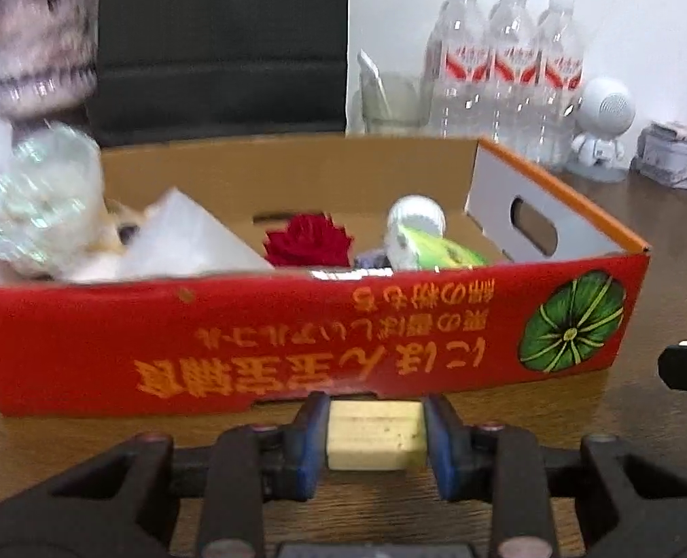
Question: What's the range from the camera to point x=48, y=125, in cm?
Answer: 46.8 cm

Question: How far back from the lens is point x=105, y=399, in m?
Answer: 0.207 m

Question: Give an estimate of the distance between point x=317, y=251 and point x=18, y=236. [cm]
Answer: 17.3 cm

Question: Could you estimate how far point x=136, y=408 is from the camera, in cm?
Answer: 21.1 cm

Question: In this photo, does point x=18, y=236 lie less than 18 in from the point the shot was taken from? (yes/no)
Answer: yes

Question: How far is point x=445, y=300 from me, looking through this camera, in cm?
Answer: 20.0 cm

